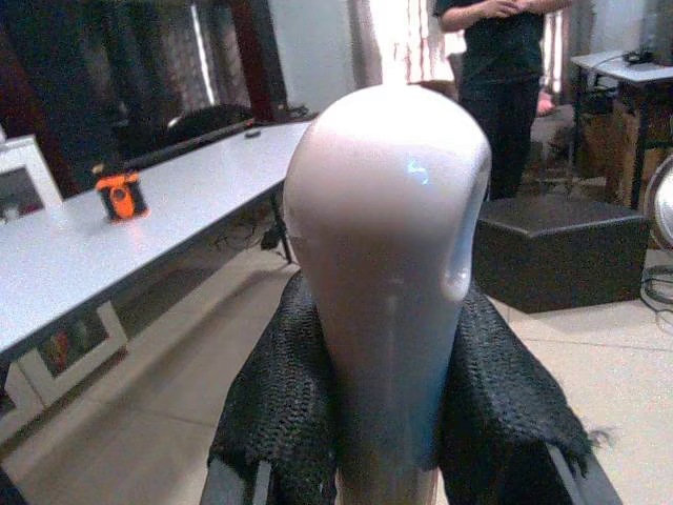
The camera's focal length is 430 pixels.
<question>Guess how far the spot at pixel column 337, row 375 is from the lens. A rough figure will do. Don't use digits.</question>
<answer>six centimetres</answer>
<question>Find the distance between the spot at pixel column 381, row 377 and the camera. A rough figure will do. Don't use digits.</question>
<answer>six centimetres</answer>
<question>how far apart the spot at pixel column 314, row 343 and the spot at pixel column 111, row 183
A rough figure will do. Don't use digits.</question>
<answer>eighty-nine centimetres</answer>
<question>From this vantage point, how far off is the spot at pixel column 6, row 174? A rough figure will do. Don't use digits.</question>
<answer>one hundred nineteen centimetres</answer>
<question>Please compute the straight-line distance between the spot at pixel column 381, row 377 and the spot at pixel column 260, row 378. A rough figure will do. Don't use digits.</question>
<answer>two centimetres</answer>
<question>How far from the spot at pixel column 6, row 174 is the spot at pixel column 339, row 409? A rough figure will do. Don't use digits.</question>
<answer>one hundred forty-eight centimetres</answer>
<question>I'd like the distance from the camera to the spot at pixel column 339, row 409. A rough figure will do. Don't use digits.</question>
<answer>seven centimetres</answer>
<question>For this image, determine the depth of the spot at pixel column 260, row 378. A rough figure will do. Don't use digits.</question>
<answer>six centimetres</answer>
